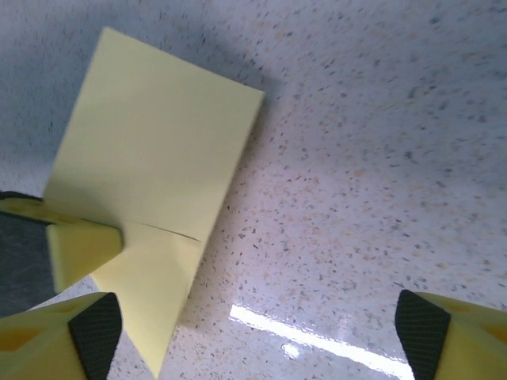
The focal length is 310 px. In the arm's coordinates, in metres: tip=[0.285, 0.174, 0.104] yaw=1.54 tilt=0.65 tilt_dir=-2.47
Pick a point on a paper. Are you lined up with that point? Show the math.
Paper: at (159, 151)
Where the gripper would land if lowered straight down: (332, 255)
Gap right in the picture ~ -0.091 m
Gap up in the picture ~ 0.062 m
Picture right, in the arm's axes = (cos(yaw), sin(yaw)) = (cos(1.54), sin(1.54)) = (0.031, 1.000)
Picture up, in the arm's axes = (-sin(yaw), cos(yaw)) = (-1.000, 0.031)
Move = gap right * picture right + gap up * picture up = -0.091 * (0.031, 1.000) + 0.062 * (-1.000, 0.031) = (-0.065, -0.089) m
Target = tip + move = (0.285, 0.174) + (-0.065, -0.089) = (0.220, 0.085) m
Length of the move = sqrt((-0.065)**2 + (-0.089)**2) = 0.110 m
Lined up (within 0.02 m)? 0.110 >= 0.02, so no
